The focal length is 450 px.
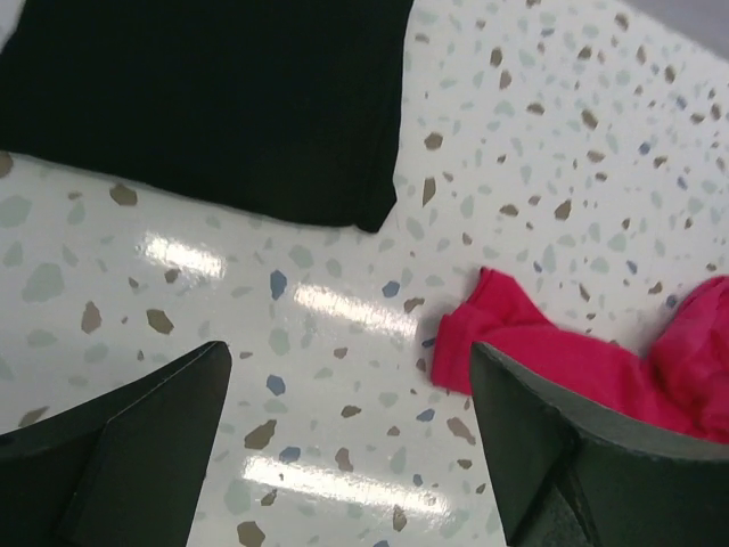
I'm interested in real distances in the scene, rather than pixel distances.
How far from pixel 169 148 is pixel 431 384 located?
262 millimetres

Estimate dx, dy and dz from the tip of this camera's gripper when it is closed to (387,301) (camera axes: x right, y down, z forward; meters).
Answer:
(0.021, -0.005, 0.205)

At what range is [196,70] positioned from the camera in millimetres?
317

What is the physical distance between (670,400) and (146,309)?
434 mm

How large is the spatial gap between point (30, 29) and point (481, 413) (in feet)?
1.187

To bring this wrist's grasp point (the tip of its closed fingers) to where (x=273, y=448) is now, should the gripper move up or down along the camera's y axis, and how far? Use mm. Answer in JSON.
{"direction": "down", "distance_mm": 98}

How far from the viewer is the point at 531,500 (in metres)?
0.094

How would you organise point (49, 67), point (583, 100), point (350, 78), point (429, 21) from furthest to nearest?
point (583, 100) > point (429, 21) > point (350, 78) > point (49, 67)

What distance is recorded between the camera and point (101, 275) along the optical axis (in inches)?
11.74

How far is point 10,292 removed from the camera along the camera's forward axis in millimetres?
282

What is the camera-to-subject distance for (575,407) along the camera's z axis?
9.0 centimetres

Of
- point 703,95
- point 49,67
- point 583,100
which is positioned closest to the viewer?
point 49,67

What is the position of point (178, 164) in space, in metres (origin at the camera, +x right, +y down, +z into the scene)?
(-0.135, -0.078, 0.308)

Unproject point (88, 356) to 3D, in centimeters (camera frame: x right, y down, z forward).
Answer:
(-18.7, 5.2, 29.0)

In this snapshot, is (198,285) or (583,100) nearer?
(198,285)

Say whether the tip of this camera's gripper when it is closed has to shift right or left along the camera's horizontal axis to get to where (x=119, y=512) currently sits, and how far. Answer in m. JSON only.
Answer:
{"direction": "left", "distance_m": 0.039}

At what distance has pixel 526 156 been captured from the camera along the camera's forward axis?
16.05 inches

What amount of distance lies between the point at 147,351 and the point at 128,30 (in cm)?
22.4

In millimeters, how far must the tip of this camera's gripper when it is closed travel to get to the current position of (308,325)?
190

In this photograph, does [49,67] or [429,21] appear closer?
[49,67]

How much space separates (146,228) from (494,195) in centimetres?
28.2

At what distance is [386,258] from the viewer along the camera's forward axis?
1.173 feet

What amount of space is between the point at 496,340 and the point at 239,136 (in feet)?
0.816

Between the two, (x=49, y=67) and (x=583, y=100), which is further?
(x=583, y=100)

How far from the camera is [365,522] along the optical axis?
0.328 meters

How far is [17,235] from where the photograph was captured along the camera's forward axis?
11.29 inches

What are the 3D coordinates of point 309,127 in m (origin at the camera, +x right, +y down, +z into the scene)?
(-0.048, -0.114, 0.337)
